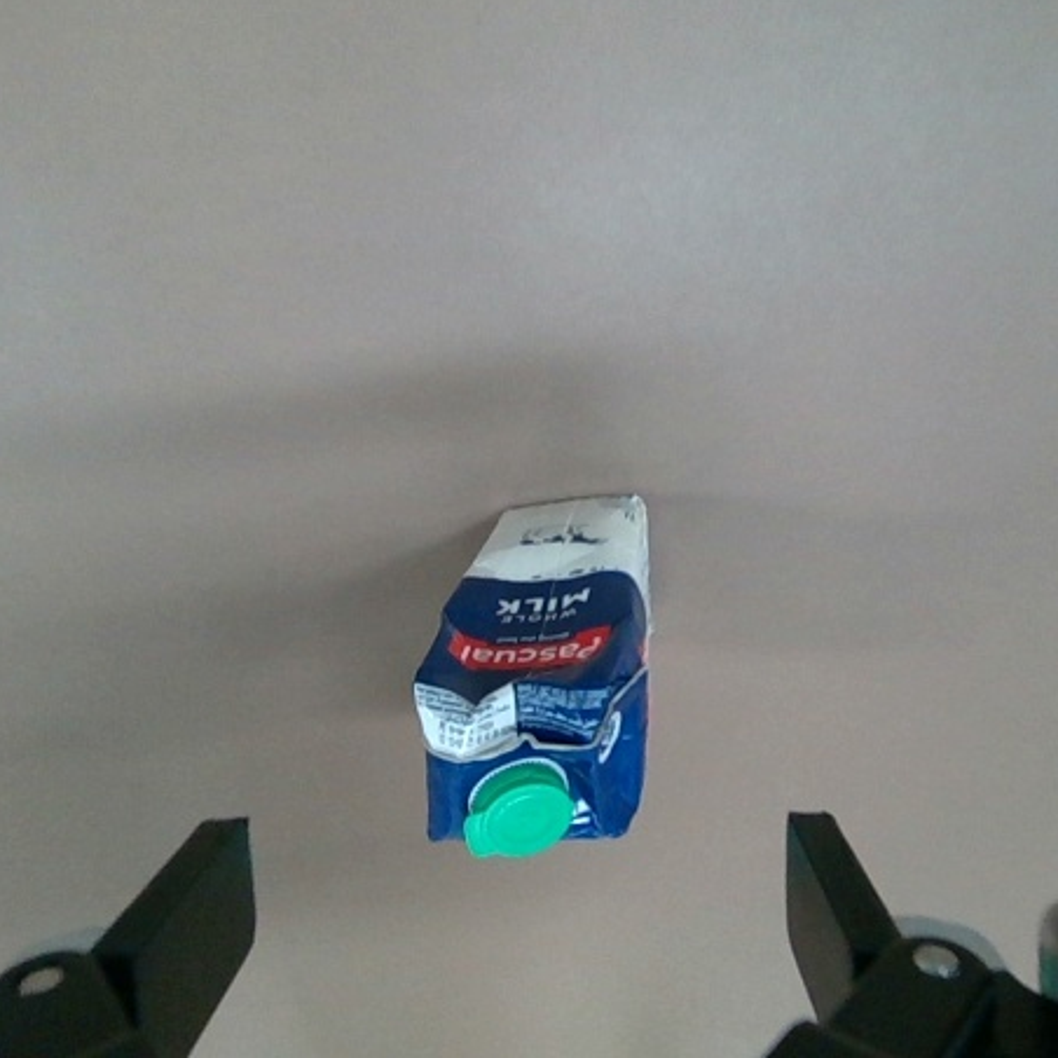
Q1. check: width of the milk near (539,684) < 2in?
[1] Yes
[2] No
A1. [2]

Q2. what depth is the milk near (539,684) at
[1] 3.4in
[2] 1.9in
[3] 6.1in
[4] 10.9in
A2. [4]

